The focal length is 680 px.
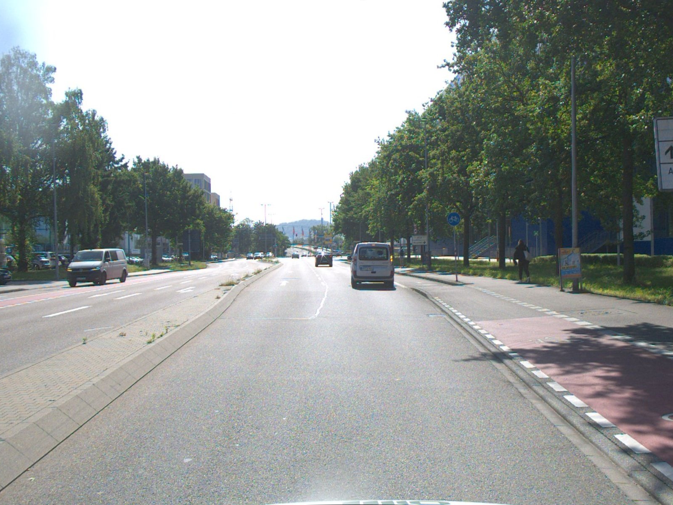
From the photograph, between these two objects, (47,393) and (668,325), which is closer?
(47,393)

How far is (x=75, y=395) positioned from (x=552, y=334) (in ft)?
25.7

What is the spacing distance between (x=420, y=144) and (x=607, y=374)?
4520 cm

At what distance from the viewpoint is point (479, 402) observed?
22.4 ft

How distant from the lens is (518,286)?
2336 cm

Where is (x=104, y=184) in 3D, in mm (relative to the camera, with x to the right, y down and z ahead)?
(-19223, -5358, 56916)

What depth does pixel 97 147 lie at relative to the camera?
5416cm

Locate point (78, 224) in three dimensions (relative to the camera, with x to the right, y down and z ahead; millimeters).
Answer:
(-19635, -2071, 52450)

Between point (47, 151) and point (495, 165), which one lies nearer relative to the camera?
point (495, 165)

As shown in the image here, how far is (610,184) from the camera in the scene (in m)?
27.2

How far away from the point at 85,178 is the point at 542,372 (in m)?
54.0

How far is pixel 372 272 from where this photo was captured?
27.2 m

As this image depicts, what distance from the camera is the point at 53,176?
1893 inches

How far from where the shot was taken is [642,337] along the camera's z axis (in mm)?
10453

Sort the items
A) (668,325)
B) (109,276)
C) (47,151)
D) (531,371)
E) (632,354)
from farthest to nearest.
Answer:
(47,151)
(109,276)
(668,325)
(632,354)
(531,371)

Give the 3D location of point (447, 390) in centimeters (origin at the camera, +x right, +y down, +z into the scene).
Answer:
(121, 143, 737)

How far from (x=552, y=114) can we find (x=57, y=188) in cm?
3672

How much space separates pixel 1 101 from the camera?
159 ft

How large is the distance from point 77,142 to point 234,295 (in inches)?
1296

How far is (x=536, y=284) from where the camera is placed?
23.8 metres

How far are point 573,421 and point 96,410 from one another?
14.2ft

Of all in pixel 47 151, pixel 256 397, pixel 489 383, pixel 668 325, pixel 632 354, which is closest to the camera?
pixel 256 397

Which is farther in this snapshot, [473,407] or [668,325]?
[668,325]
